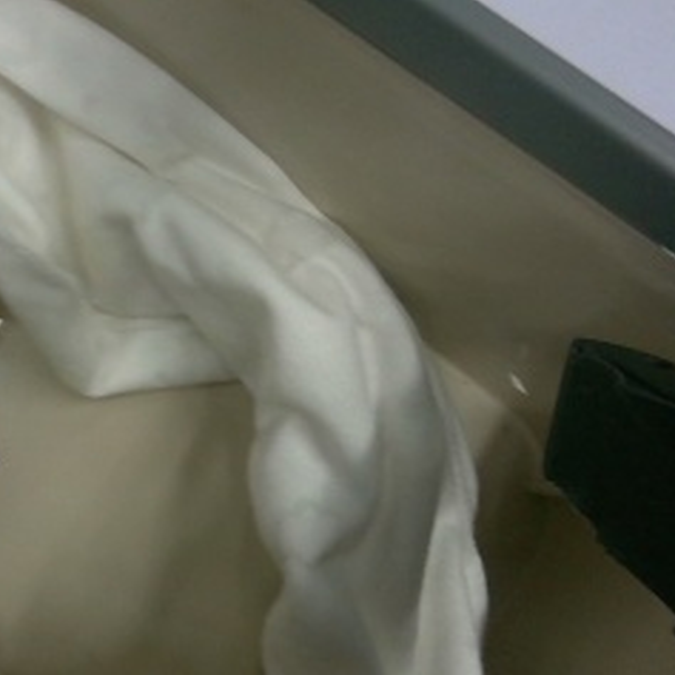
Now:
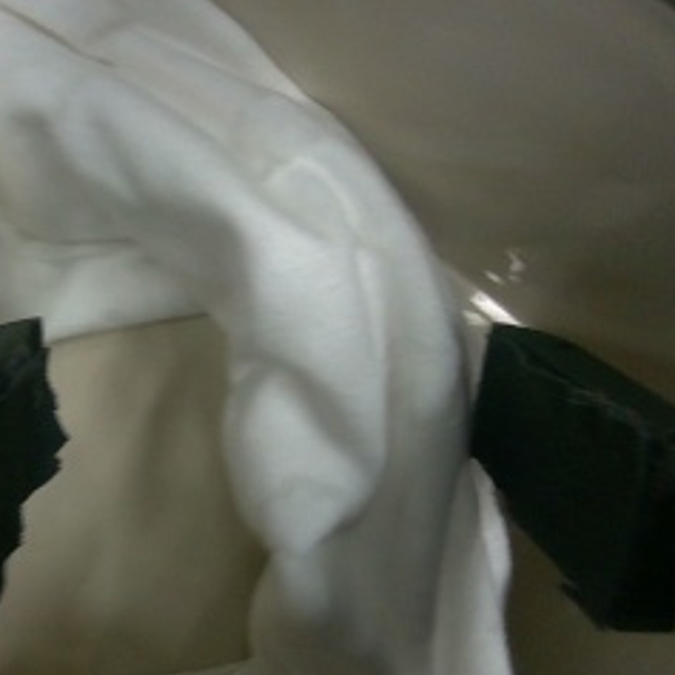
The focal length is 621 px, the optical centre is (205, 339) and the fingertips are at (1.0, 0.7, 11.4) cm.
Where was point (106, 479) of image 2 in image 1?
[145, 514]
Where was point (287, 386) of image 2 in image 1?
[301, 427]
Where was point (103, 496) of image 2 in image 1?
[141, 528]
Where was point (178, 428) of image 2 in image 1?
[208, 472]
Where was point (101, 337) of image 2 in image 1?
[152, 394]
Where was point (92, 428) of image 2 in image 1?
[137, 469]
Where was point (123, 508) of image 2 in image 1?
[156, 536]
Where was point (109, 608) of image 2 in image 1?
[135, 620]
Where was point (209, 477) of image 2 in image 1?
[233, 509]
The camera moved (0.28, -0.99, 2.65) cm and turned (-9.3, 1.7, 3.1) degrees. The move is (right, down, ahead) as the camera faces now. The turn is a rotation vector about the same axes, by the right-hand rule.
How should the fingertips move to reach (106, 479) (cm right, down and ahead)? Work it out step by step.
Match in image 1: (145, 514)
Lens distortion: small
Corrected for the turn = (145, 514) rotated by (9.3, -1.7, -3.1) degrees = (135, 413)
Shift in y = 413 − 479 = -66 px
Pixels from centre = 413 − 339 = 74 px
Depth = (focal length × move down − pixels from centre × move ahead) / shift = (621 × (-0.99) − 74 × 2.65) / (-66) = (-614.79 − 196.1) / (-66) = -810.89 / (-66) = 12.3 cm
Right of the camera = (x − centre x) × depth / focal length = (106 − 205) × 12.3 / 621 = -2.0 cm
Down from the camera = (y − centre y) × depth / focal length = (479 − 339) × 12.3 / 621 = 2.8 cm
Offset = (right, down, depth) − fingertips = (-2.0, 2.8, 12.3) − (1.0, 0.7, 11.4) = (-3.0, 2.1, 0.9) cm
Would closing now pinch that exact spot? no
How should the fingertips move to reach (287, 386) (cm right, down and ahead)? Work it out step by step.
Match in image 1: (301, 427)
Lens distortion: small
Corrected for the turn = (301, 427) rotated by (9.3, -1.7, -3.1) degrees = (283, 321)
Shift in y = 321 − 386 = -65 px
Pixels from centre = 321 − 339 = -18 px
Depth = (focal length × move down − pixels from centre × move ahead) / shift = (621 × (-0.99) − (-18) × 2.65) / (-65) = (-614.79 − (-47.7)) / (-65) = -567.09 / (-65) = 8.7 cm
Right of the camera = (x − centre x) × depth / focal length = (287 − 205) × 8.7 / 621 = 1.1 cm
Down from the camera = (y − centre y) × depth / focal length = (386 − 339) × 8.7 / 621 = 0.7 cm
Offset = (right, down, depth) − fingertips = (1.1, 0.7, 8.7) − (1.0, 0.7, 11.4) = (0.1, 0.0, -2.7) cm
Would closing now pinch that exact spot? yes
